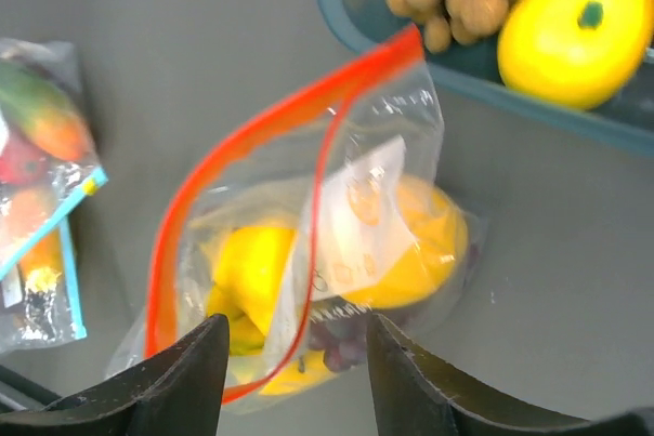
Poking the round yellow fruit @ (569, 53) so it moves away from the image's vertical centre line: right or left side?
Left

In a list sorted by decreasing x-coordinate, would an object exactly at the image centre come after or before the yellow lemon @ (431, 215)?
After

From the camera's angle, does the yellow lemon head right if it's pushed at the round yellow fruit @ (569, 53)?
Yes

